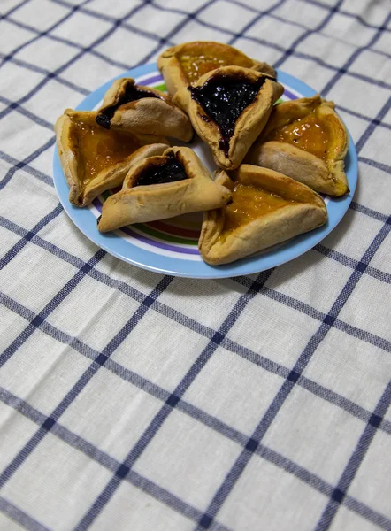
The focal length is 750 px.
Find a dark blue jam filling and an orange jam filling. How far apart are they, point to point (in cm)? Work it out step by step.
Dark blue jam filling: pixel (226, 102), depth ≈ 54.3 cm
Orange jam filling: pixel (250, 205), depth ≈ 51.6 cm
Gap across the image ≈ 7.9 cm
Depth gap = 54.3 - 51.6 = 2.7 cm
Straight-line distance = sqrt(gap across the image^2 + depth gap^2) = sqrt(7.9^2 + 2.7^2) = 8.3 cm
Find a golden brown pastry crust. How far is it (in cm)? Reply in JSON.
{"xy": [162, 193], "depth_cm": 49.7}
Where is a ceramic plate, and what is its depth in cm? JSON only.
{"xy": [186, 229], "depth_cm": 53.0}
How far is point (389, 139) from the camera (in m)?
0.612
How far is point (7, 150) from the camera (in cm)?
61.3
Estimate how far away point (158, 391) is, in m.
0.478
